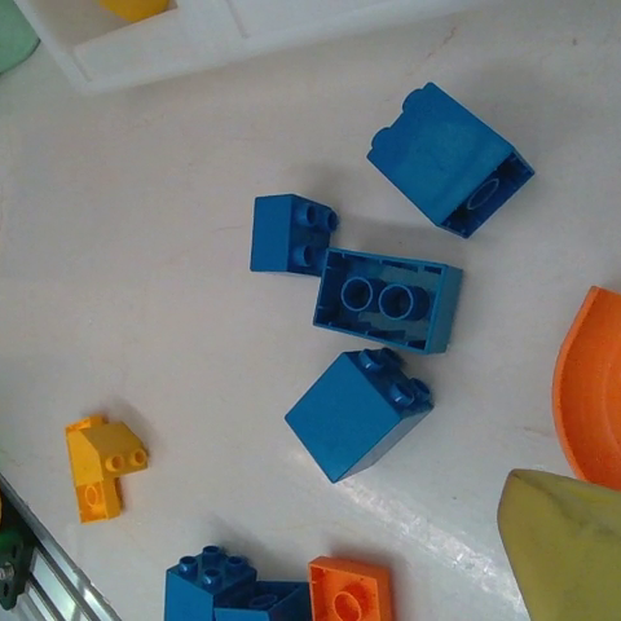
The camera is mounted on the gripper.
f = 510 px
hand-frame displacement to the orange brick @ (x=349, y=589): Right 41 millimetres, down 119 millimetres, forward 63 millimetres.
end effector tip to the blue lego @ (x=456, y=168) distance: 124 millimetres.
the block @ (x=392, y=300) lateral displacement from the gripper axis: Right 54 millimetres.
the block @ (x=392, y=300) forward distance from tips along the tool axis: 103 millimetres.
